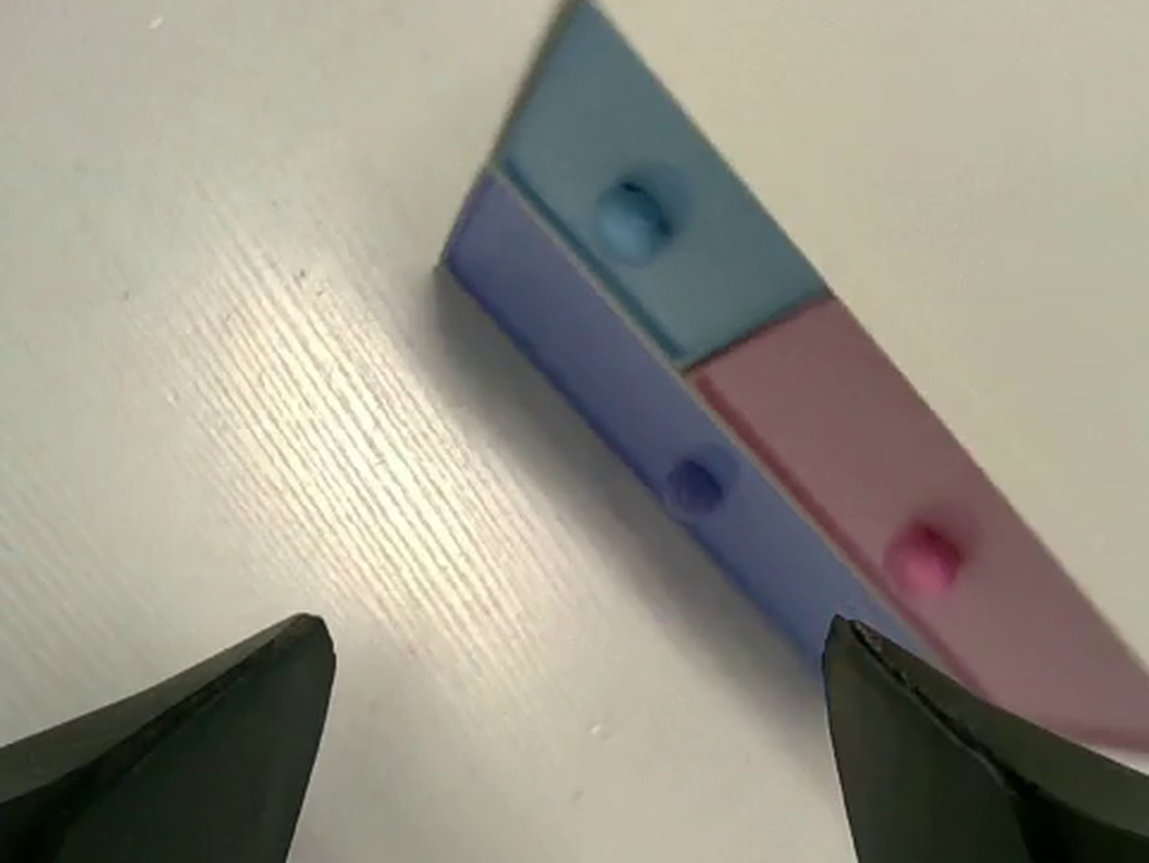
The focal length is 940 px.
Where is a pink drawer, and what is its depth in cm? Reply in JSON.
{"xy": [902, 470], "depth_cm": 21.4}
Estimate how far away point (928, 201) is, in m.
0.198
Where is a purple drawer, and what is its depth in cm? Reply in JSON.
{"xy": [687, 489], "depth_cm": 29.8}
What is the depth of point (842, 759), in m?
0.142
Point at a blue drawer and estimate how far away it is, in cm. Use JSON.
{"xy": [635, 218], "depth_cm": 20.1}
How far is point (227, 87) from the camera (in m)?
0.300
